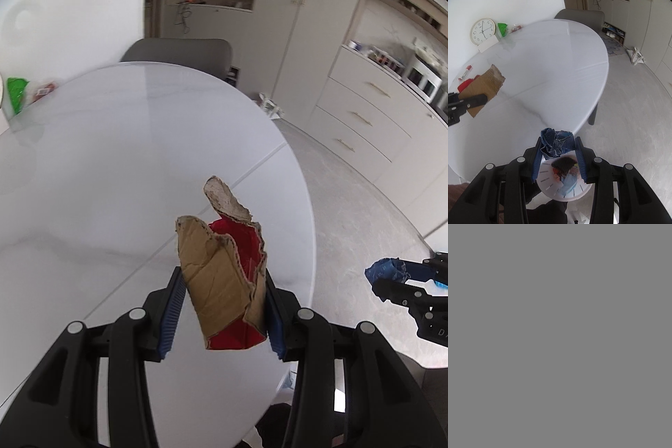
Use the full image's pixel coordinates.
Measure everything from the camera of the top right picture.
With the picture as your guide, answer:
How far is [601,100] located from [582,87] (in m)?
0.873

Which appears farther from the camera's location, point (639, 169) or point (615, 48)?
point (615, 48)

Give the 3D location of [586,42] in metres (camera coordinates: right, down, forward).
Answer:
(0.118, -0.305, 0.385)

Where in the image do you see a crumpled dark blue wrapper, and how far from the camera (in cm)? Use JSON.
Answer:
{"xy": [557, 143], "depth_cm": 10.5}

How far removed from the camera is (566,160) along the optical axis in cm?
55.7

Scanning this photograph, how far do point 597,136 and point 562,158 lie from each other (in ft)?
1.618

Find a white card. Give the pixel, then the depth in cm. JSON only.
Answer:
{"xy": [488, 43], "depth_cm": 59.1}

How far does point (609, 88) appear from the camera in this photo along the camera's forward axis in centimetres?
111.5

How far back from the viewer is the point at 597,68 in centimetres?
30.6

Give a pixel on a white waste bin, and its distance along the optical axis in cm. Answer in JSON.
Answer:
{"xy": [548, 186], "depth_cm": 42.6}

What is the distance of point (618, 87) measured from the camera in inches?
43.43

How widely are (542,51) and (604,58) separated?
0.257 m

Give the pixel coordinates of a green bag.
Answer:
(502,28)

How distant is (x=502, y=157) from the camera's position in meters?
0.234

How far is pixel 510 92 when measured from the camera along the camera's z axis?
324 mm

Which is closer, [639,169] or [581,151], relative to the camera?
[581,151]

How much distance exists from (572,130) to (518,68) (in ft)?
1.031

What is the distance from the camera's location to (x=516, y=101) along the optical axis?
300mm

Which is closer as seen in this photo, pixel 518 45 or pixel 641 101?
pixel 518 45

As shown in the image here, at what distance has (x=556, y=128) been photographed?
0.808 feet

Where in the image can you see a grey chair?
(579,14)

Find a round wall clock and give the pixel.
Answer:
[482, 31]

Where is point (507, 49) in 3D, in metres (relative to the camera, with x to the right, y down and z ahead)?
(-0.312, -0.376, 0.495)
